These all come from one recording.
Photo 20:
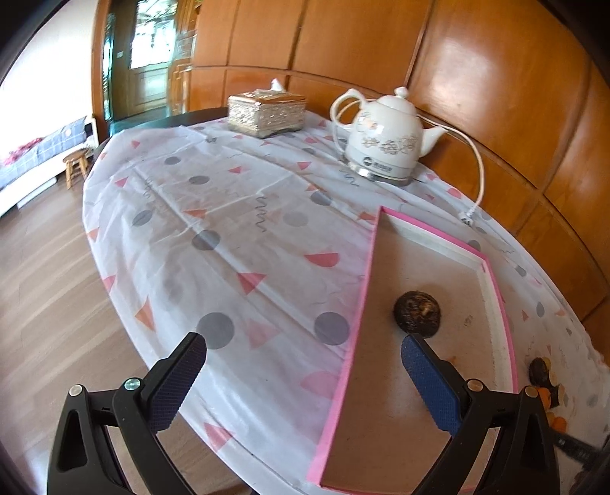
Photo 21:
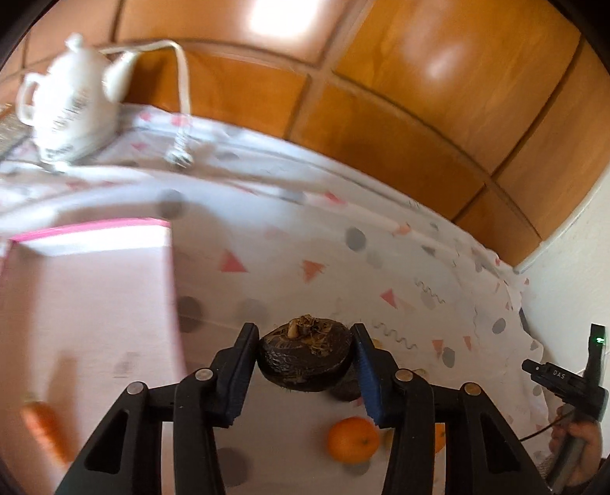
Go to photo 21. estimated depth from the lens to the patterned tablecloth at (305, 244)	11 inches
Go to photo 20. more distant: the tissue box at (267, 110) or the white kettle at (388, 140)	the tissue box
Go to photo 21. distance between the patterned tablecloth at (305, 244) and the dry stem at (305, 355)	7 inches
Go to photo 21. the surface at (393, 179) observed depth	16 inches
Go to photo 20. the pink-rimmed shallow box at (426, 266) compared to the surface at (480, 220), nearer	the pink-rimmed shallow box at (426, 266)
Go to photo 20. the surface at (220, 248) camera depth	9 inches
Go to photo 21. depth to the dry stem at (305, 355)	3 inches
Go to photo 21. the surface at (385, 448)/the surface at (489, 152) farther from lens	the surface at (489, 152)
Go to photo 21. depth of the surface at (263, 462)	4 inches
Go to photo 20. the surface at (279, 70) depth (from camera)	22 inches
